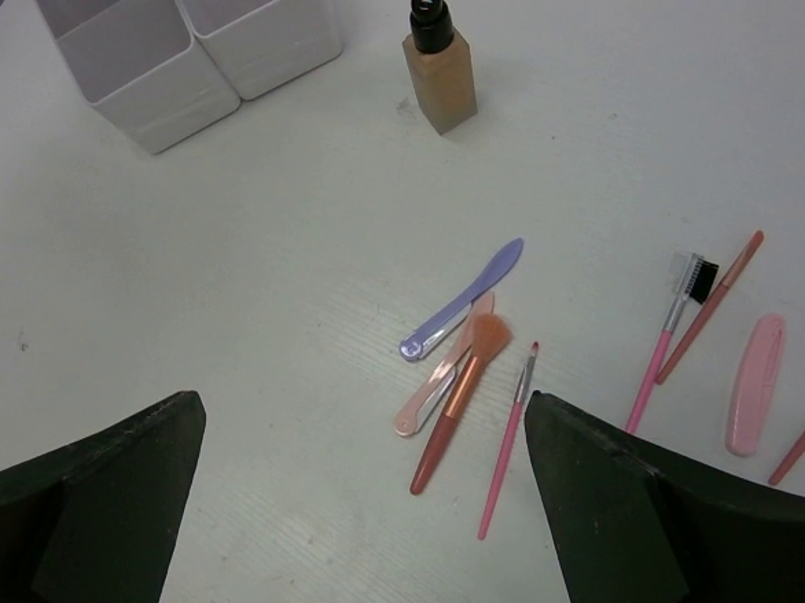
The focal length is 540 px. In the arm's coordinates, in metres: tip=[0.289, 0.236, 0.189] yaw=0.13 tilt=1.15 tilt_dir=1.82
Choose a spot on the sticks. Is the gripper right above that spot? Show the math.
Sticks: at (455, 399)
Going straight down, the gripper lands at: (448, 446)
Error right in the image ≈ 0.006 m
Error up in the image ≈ 0.028 m
Image right, in the arm's axes = (cos(yaw), sin(yaw)) = (cos(0.13), sin(0.13)) = (0.992, 0.130)
Image up, in the arm's axes = (-sin(yaw), cos(yaw)) = (-0.130, 0.992)
Move = error right × image right + error up × image up = 0.006 × (0.992, 0.130) + 0.028 × (-0.130, 0.992) = (0.002, 0.029) m
Goal = tip + move = (0.289, 0.236) + (0.002, 0.029) = (0.291, 0.265) m
Distance to move = √(0.002² + 0.029²) = 0.029 m
Lined up (within 0.02 m)? 0.029 ≥ 0.02, so no
